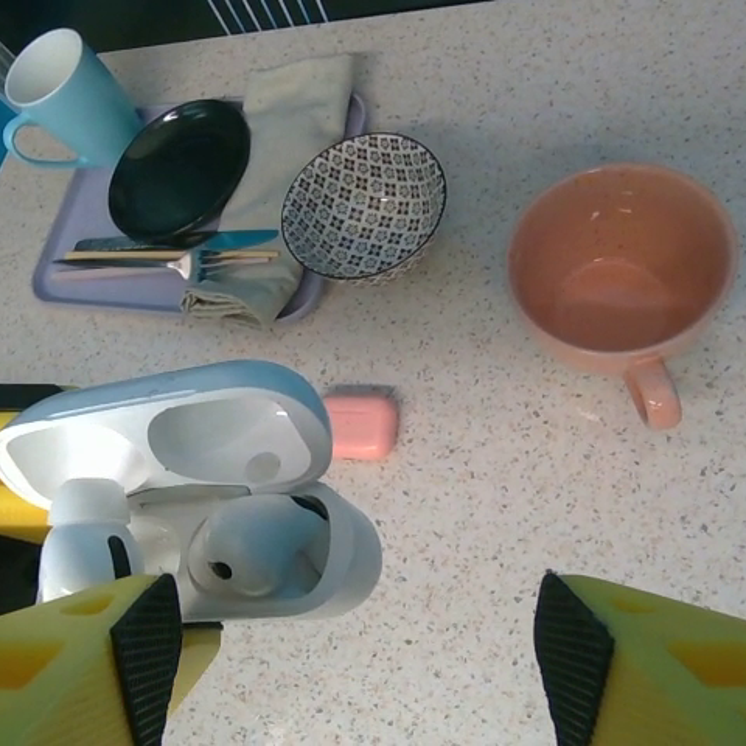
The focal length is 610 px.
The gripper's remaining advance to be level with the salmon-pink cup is 12.5 inches.
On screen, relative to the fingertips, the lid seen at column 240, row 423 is higher.
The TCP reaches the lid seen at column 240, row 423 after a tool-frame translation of 0.8 inches to the left, 0.8 inches up and 0.8 inches forward.
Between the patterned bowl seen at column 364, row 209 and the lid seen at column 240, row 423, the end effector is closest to the lid.
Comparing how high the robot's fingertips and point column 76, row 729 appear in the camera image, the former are higher.
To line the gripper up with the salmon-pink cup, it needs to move 6.9 inches to the right.
